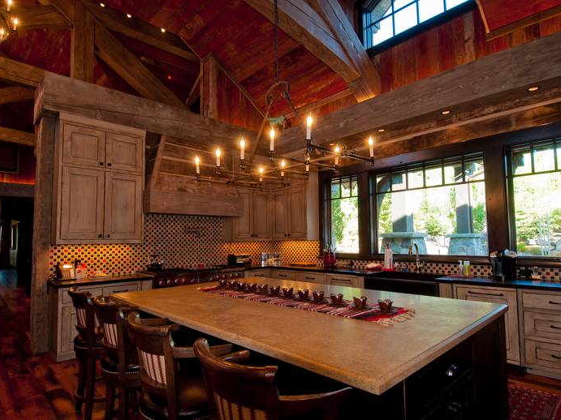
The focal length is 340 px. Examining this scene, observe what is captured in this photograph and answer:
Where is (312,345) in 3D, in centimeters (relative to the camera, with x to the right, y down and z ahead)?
(14, 58, 147)

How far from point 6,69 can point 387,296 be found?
6.93 metres

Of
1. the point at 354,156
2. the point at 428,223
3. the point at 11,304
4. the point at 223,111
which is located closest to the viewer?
the point at 354,156

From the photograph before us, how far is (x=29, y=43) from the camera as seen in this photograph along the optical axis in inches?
249

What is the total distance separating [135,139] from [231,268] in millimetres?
2453

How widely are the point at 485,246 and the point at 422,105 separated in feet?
6.70

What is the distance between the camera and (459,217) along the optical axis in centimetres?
469

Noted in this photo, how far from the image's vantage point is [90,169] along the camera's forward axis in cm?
436

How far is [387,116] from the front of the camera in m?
4.19

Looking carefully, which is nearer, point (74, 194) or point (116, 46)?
point (74, 194)

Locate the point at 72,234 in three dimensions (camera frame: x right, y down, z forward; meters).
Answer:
(-2.50, 0.30, 4.16)

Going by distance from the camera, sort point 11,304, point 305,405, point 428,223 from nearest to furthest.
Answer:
point 305,405, point 428,223, point 11,304

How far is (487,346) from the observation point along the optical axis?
2099mm

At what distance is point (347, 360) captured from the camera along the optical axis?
1280 mm

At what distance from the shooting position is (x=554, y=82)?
3.11 m

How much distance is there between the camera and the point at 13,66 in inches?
231

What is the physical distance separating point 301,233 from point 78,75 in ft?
13.7

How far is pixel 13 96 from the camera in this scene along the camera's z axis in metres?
7.59

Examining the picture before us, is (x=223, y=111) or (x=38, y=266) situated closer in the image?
(x=38, y=266)

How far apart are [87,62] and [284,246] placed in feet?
14.7

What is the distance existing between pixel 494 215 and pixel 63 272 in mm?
5362

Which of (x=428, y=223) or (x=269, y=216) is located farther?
(x=269, y=216)

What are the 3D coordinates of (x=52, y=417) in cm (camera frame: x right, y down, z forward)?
(-181, 164, 273)
